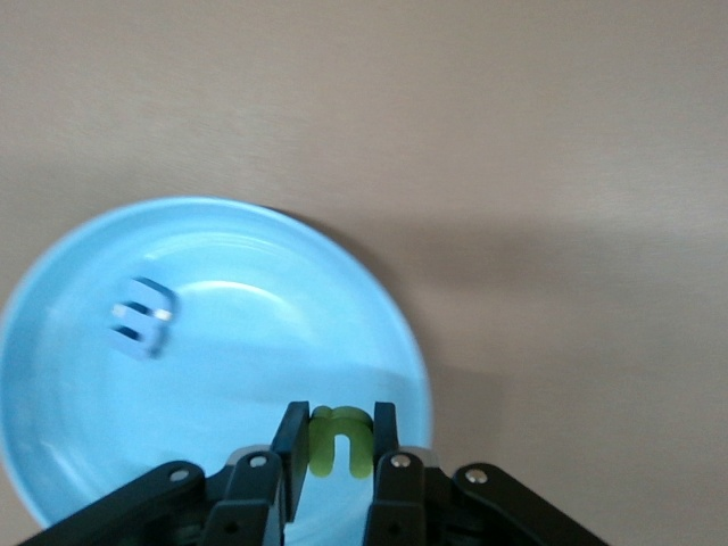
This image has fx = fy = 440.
(1) Checking: how far is the light green arch-shaped letter at <344, 420> from my camera right now?
A: 5.9 inches B: 8.6 inches
Solution: A
(2) the depth at pixel <633, 213>?
A: 2.0 inches B: 4.0 inches C: 8.0 inches
Solution: C
(3) From the camera, how far is the pale blue letter at <141, 316>?
A: 28.1 inches B: 4.4 inches C: 15.2 inches D: 8.2 inches
Solution: D
(4) 2.8 inches — is pixel <149, 504> closer than that to the camera?
A: Yes B: No
Solution: B
(5) depth of pixel <501, 204>
A: 8.1 inches B: 14.5 inches
Solution: A
(6) Pixel <592, 460> — depth?
A: 5.6 inches B: 8.8 inches
Solution: B
(7) Tell me how far into the scene pixel <672, 40> sits, measured from the camera.
A: 7.6 inches B: 4.2 inches
Solution: A
